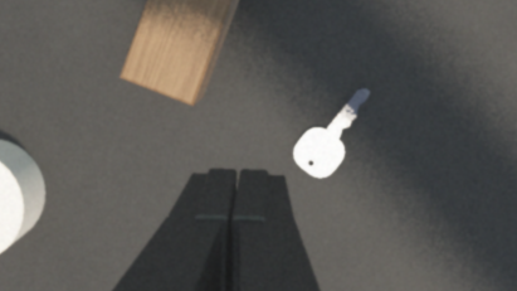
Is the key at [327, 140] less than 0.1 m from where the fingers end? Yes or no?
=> no
